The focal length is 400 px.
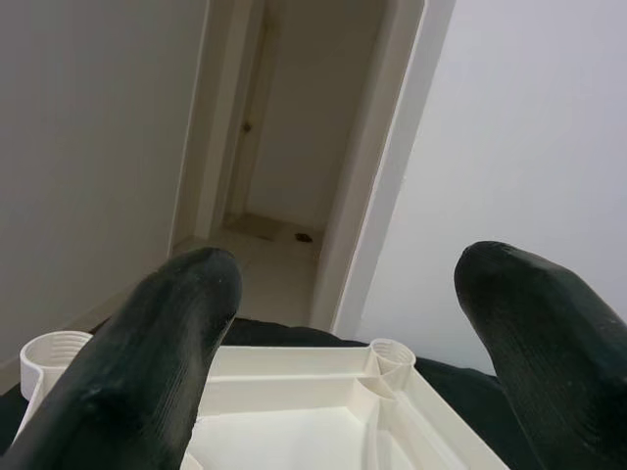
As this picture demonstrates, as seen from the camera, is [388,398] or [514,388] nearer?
[514,388]

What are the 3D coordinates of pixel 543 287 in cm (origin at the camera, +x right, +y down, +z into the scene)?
(4.1, 1.0, 7.1)

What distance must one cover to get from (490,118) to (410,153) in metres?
0.100

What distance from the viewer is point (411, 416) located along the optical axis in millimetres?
377

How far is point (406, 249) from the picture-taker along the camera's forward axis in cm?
48.2

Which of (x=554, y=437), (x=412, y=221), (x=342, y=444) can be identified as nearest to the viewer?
(x=554, y=437)

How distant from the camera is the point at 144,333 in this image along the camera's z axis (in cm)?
6.1

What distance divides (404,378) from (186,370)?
43.1cm

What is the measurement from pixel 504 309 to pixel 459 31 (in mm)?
464

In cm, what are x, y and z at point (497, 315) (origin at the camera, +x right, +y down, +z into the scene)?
(3.8, 1.7, 8.2)

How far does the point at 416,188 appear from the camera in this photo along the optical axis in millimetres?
480

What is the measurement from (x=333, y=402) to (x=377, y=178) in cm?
26.0

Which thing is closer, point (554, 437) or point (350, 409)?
point (554, 437)

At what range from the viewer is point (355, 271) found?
1.617 feet

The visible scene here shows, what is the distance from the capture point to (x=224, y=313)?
3.39 inches

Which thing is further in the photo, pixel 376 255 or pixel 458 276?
pixel 376 255

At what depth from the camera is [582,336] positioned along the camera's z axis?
61mm

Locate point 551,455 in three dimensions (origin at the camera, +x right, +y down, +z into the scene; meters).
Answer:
(0.041, 0.039, 0.068)

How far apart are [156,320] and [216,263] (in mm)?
21

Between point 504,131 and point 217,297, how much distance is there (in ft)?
1.566

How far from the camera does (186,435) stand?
2.77 inches

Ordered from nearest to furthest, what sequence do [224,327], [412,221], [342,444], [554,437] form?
[554,437] < [224,327] < [342,444] < [412,221]

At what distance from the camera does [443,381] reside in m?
0.469
